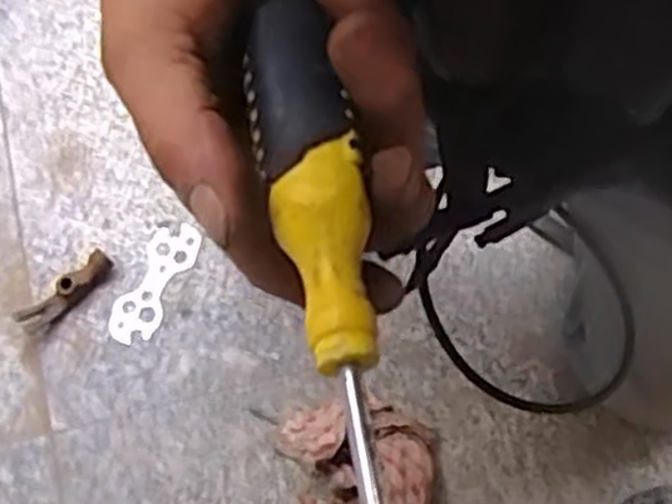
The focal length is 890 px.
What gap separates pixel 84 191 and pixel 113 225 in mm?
49

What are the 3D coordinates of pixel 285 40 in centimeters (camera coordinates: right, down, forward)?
(-1.4, -5.7, 23.9)

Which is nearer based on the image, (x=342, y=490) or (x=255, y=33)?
(x=255, y=33)

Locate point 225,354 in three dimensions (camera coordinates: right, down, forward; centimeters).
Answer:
(-10.3, 9.5, 82.1)

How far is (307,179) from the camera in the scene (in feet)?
0.716

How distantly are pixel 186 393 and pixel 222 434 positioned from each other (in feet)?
0.167

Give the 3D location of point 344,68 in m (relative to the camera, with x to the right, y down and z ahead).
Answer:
(0.002, -0.046, 0.224)

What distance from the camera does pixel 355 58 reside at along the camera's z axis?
0.730 feet

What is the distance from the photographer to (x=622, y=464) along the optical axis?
0.787m

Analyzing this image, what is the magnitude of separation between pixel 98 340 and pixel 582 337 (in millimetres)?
439

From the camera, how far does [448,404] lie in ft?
2.641

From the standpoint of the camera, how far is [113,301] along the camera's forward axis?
0.839 metres

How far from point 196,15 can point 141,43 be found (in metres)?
0.016

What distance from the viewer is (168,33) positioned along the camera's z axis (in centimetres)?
22.0

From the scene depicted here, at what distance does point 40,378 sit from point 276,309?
227 mm

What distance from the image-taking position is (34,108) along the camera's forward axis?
915mm

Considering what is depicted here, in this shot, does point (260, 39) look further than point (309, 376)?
No

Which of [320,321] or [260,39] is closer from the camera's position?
[320,321]

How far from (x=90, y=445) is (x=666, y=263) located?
507mm

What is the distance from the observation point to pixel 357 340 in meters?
0.204

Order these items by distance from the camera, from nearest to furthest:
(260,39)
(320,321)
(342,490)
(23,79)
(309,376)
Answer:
(320,321), (260,39), (342,490), (309,376), (23,79)

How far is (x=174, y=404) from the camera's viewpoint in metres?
0.799

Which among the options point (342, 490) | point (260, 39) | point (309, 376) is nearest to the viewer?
point (260, 39)
